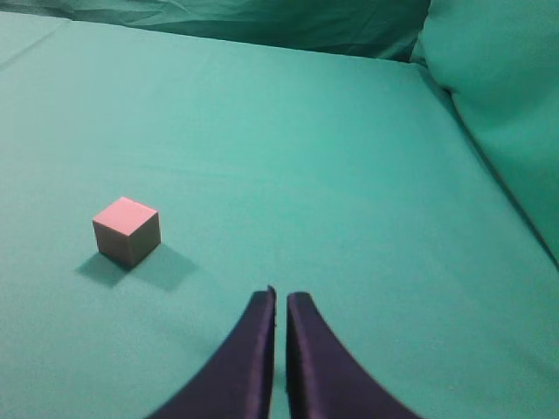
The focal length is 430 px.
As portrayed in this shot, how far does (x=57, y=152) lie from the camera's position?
396 millimetres

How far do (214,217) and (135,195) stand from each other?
71 millimetres

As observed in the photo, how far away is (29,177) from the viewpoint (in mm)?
363

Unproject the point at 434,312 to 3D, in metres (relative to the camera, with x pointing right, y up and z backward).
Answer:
(0.104, -0.081, -0.294)

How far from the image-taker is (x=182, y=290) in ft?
0.937

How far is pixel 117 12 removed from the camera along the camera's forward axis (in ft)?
2.295

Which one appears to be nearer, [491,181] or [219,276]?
[219,276]

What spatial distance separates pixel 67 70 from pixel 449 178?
0.465 meters

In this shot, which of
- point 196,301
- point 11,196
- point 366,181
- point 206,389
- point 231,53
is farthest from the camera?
point 231,53

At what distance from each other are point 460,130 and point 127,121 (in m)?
0.378

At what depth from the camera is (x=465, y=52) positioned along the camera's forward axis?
1.671ft

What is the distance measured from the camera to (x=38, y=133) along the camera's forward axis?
16.39 inches

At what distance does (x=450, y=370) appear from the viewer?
0.850 ft

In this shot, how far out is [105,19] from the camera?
2.319 ft

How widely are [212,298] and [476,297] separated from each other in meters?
0.186

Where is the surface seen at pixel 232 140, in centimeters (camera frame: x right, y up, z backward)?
(-5.1, 5.6, -44.5)

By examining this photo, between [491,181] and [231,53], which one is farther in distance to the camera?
[231,53]

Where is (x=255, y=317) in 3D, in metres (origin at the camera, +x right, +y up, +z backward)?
(-0.006, -0.028, -0.097)

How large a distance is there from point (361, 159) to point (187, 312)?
0.246 meters

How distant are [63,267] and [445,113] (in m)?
0.459

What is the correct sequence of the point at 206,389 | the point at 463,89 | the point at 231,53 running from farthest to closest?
the point at 231,53 → the point at 463,89 → the point at 206,389

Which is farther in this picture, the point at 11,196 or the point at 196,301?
the point at 11,196

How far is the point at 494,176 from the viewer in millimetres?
433
